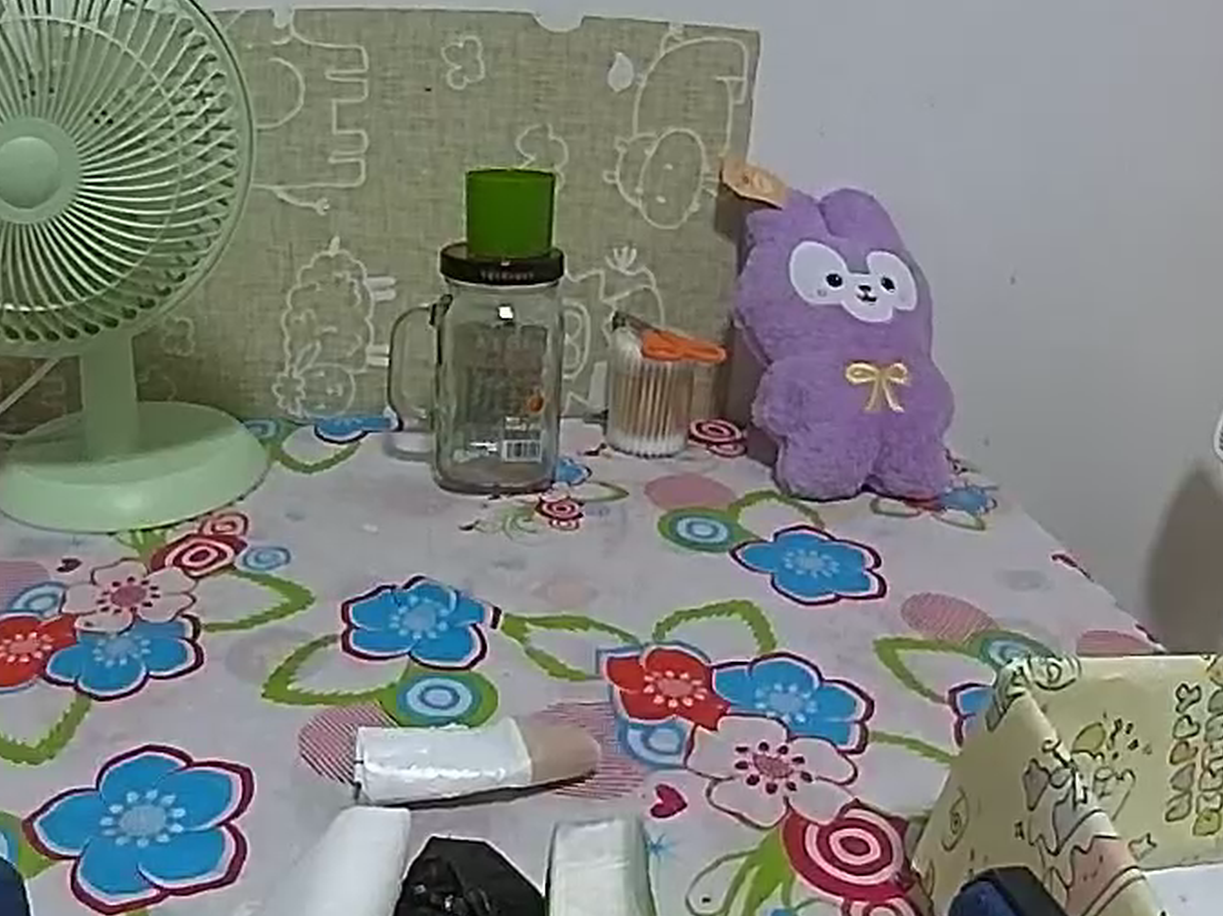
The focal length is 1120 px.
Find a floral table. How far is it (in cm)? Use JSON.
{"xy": [177, 702], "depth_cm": 46.8}
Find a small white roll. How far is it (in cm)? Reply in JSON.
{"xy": [458, 764], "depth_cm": 40.6}
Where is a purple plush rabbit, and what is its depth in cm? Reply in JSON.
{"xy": [842, 338], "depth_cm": 67.4}
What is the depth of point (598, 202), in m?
0.749
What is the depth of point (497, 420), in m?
0.655
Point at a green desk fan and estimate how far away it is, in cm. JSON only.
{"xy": [53, 215], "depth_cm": 49.7}
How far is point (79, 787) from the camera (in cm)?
40.9
